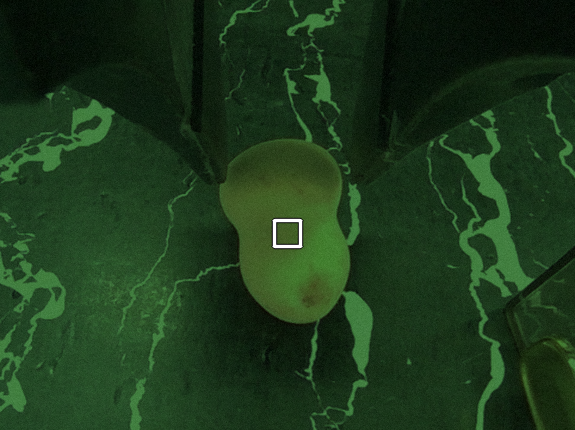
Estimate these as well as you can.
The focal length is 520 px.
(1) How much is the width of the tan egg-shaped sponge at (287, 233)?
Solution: Around 3.0 cm.
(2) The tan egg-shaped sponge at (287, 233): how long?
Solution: Around 5.5 cm.
